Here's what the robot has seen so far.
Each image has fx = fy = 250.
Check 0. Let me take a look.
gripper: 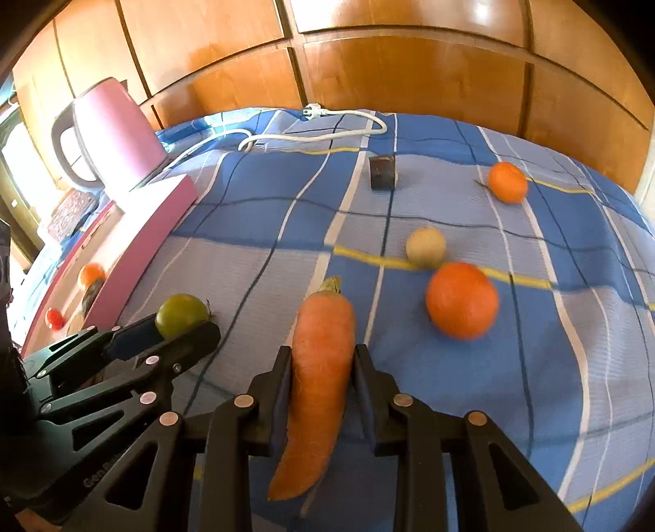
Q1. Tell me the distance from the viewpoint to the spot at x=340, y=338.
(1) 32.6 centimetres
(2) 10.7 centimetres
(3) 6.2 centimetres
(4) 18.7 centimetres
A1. (2) 10.7 centimetres

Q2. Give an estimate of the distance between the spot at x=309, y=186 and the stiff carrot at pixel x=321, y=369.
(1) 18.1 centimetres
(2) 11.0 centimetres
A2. (1) 18.1 centimetres

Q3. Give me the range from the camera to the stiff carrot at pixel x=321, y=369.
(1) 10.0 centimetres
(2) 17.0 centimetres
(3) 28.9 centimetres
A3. (1) 10.0 centimetres

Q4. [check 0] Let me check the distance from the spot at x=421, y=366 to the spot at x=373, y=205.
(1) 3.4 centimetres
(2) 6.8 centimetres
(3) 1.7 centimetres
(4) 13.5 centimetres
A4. (4) 13.5 centimetres

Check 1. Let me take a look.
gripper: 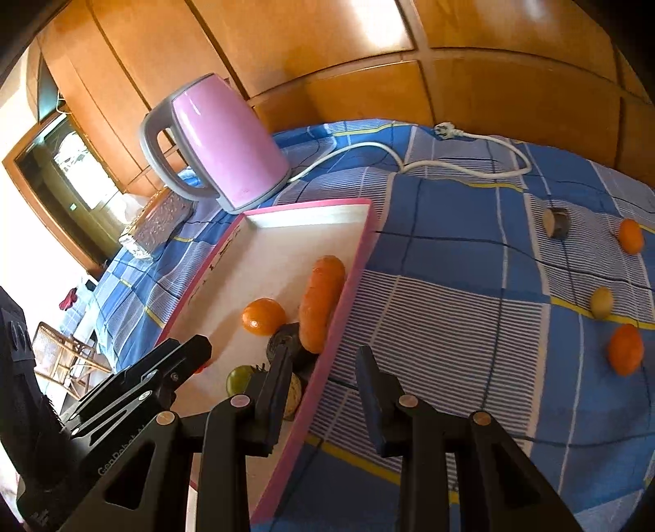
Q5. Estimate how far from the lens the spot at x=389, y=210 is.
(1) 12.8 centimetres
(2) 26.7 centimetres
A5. (2) 26.7 centimetres

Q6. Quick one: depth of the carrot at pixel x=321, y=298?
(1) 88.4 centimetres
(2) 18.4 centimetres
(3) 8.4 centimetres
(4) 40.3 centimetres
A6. (2) 18.4 centimetres

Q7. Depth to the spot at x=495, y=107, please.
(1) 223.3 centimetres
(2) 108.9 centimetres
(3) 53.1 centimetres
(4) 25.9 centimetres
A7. (4) 25.9 centimetres

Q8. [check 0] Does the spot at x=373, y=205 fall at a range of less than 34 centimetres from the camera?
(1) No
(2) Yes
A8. (2) Yes

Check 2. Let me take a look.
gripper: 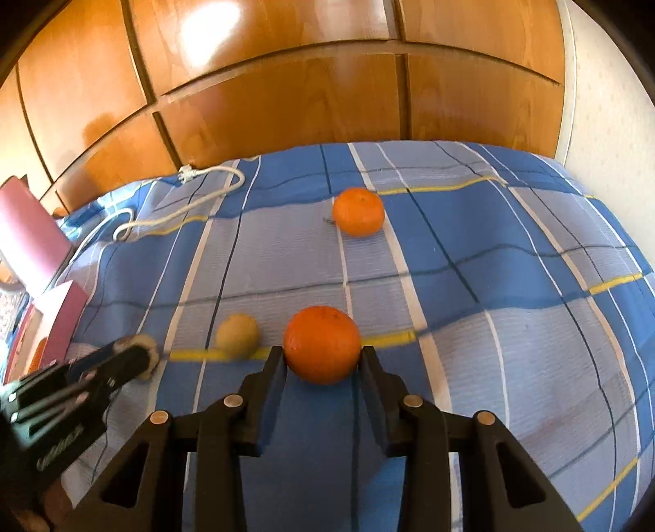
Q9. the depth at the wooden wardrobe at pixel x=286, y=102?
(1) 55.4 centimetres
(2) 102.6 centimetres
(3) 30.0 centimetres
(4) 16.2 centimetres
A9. (3) 30.0 centimetres

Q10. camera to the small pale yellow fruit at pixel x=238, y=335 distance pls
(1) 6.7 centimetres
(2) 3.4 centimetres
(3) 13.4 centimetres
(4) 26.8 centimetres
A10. (3) 13.4 centimetres

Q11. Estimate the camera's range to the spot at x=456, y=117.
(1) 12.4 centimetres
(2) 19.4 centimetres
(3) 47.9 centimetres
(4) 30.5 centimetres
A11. (4) 30.5 centimetres

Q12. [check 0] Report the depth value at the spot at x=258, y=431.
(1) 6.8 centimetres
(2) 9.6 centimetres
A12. (1) 6.8 centimetres

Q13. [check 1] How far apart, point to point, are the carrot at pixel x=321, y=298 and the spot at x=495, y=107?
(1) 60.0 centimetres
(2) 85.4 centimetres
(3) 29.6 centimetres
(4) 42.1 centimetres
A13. (4) 42.1 centimetres

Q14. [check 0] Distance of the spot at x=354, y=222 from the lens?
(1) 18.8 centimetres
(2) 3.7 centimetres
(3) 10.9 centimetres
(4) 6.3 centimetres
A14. (1) 18.8 centimetres

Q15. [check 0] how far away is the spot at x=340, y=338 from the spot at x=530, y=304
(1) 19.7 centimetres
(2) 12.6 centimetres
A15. (2) 12.6 centimetres

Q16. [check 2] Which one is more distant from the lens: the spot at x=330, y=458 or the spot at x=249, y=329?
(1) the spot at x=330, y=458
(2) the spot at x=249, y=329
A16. (2) the spot at x=249, y=329

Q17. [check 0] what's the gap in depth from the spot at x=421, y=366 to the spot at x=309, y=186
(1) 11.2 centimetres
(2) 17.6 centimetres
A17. (1) 11.2 centimetres

